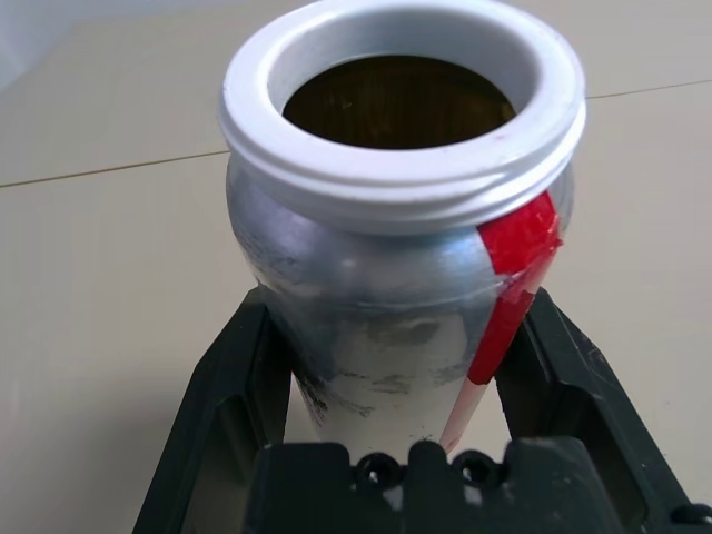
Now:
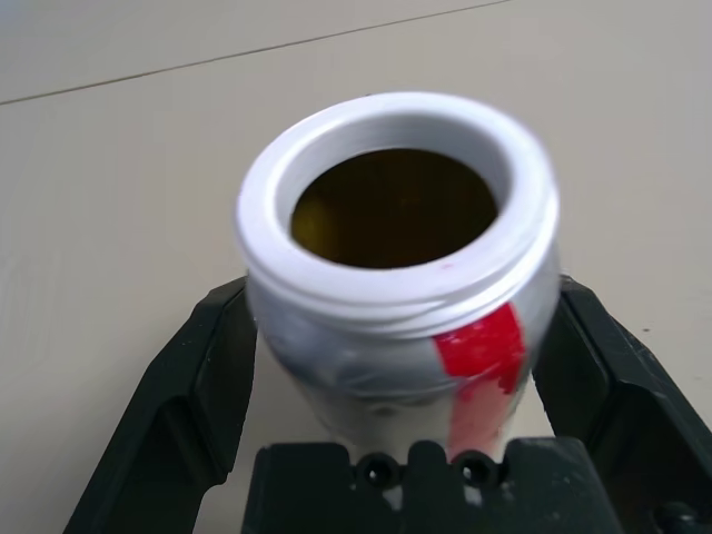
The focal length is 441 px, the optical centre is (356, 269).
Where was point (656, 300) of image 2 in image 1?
[691, 368]
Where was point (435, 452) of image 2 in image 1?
on the gripper
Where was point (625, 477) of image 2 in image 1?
on the gripper
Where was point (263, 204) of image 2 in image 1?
moved
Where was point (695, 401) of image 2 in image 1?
out of view
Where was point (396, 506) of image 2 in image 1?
on the gripper
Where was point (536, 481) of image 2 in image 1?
on the gripper
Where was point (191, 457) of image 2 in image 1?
on the gripper
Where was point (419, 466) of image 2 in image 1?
on the gripper
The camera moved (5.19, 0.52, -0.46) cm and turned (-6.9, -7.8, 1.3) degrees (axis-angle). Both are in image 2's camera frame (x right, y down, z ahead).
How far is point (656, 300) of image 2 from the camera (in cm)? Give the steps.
In image 1: (691, 368)
Lens distortion: small
Corrected for the turn = (691, 368) rotated by (6.9, 7.8, -1.3) degrees = (791, 313)
Shift in x = 791 − 656 = 135 px
Pixels from centre = 791 − 356 = 435 px
Depth = (focal length × move right − pixels from centre × move ahead) ÷ shift = (441 × 5.19 − 435 × (-0.46)) ÷ 135 = (2288.79 − (-200.1)) ÷ 135 = 2488.89 ÷ 135 = 18.4 cm
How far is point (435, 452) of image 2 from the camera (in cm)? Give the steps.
In image 1: it moves with the camera, so can't triangulate
Depth by eye ≈ 6.2 cm
